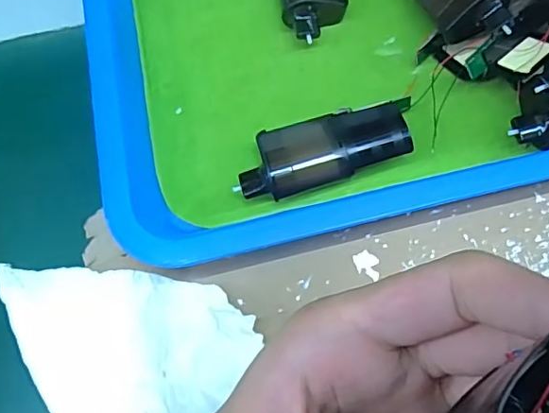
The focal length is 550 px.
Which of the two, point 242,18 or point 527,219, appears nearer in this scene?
point 527,219

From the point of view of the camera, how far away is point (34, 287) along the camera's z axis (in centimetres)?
27.8

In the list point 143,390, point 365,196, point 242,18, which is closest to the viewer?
point 143,390

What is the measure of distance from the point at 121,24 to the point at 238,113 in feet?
0.27

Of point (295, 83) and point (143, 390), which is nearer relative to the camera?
point (143, 390)

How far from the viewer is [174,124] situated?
311 millimetres

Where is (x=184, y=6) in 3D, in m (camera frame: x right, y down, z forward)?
(-0.054, -0.121, 0.334)

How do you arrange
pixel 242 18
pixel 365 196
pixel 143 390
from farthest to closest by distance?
pixel 242 18
pixel 365 196
pixel 143 390

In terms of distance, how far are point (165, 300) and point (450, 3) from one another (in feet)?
0.71

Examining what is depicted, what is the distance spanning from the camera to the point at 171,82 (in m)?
0.32

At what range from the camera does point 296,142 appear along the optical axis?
279mm

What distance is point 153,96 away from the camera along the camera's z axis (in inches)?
12.43

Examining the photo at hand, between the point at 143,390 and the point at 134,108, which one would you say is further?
the point at 134,108

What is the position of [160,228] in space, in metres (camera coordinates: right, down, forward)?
(-0.056, 0.010, 0.279)

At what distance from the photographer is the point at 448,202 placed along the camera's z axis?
0.937ft

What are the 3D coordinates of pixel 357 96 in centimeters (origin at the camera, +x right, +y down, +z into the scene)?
(4.7, -6.2, 30.8)

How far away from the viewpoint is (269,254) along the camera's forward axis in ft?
0.95

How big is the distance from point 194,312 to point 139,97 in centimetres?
12.0

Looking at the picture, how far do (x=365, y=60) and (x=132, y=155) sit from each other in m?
0.14

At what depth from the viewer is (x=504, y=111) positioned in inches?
11.64

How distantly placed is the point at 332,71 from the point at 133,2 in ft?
0.42

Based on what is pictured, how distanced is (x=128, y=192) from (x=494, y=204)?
187 mm

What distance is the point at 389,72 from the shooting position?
12.19 inches
